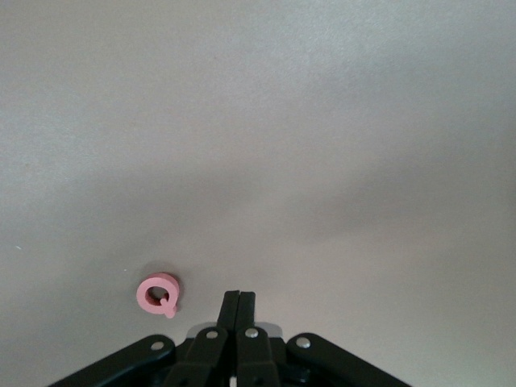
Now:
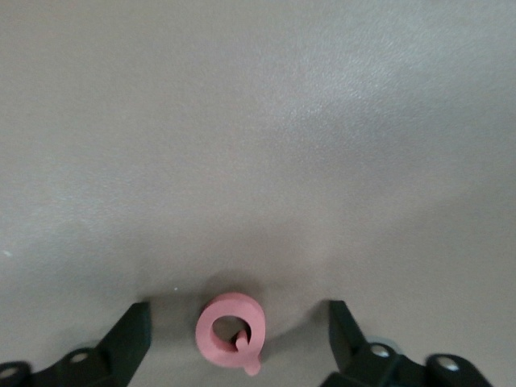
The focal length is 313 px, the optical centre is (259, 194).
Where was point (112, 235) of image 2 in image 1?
[84, 237]
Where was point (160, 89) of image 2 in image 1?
[112, 150]
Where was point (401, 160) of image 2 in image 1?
[264, 199]
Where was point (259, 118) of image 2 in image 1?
[175, 171]
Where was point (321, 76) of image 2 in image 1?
[215, 146]
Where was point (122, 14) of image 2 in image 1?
[84, 101]
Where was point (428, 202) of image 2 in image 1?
[279, 224]
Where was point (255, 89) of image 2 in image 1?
[173, 153]
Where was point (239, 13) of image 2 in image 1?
[163, 104]
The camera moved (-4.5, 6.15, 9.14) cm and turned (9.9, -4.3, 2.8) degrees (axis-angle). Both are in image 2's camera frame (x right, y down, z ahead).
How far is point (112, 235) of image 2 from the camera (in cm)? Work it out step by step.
Match in image 1: (84, 237)
Lens distortion: small
With the camera's turn undone = (84, 237) rotated by (-9.9, 4.3, -2.8) degrees = (111, 299)
Parallax in y = 299 − 235 = 64 px
Pixels from centre = 299 − 194 = 105 px
Depth = (focal length × move down − pixels from centre × move ahead) / parallax = (313 × 6.15 − 105 × 9.14) / 64 = (1924.95 − 959.7) / 64 = 965.25 / 64 = 15.1 cm
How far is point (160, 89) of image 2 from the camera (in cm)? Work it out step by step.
Match in image 1: (112, 150)
Lens distortion: small
With the camera's turn undone = (112, 150) rotated by (-9.9, 4.3, -2.8) degrees = (140, 211)
Parallax in y = 211 − 89 = 122 px
Pixels from centre = 211 − 194 = 17 px
Depth = (focal length × move down − pixels from centre × move ahead) / parallax = (313 × 6.15 − 17 × 9.14) / 122 = (1924.95 − 155.38) / 122 = 1769.57 / 122 = 14.5 cm
